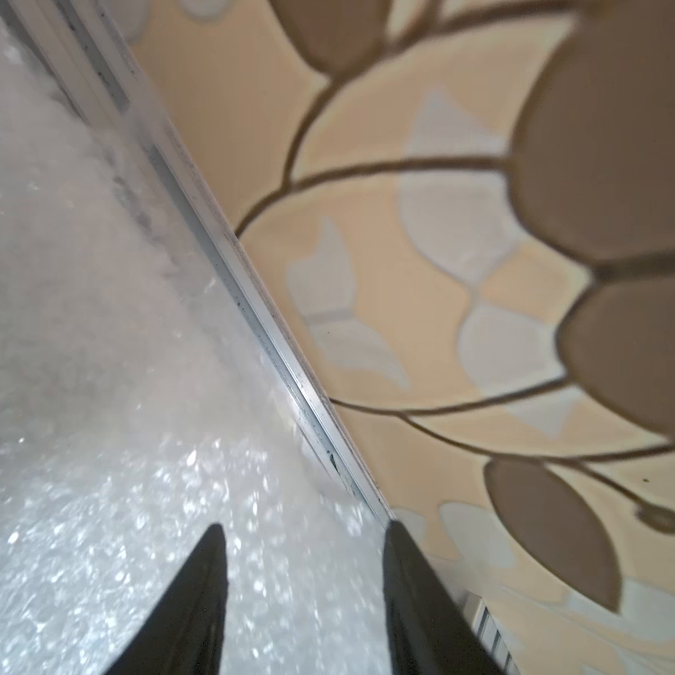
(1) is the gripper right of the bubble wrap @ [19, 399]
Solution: yes
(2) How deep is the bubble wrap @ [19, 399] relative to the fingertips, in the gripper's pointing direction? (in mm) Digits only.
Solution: 46
